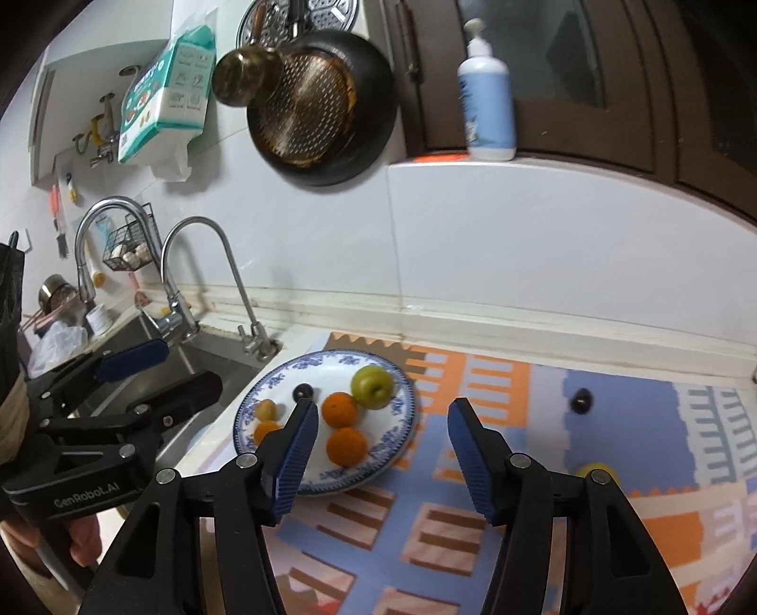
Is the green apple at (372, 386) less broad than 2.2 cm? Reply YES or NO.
NO

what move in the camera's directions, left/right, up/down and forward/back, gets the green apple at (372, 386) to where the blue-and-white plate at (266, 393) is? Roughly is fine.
left by 14 cm; down by 2 cm; forward by 5 cm

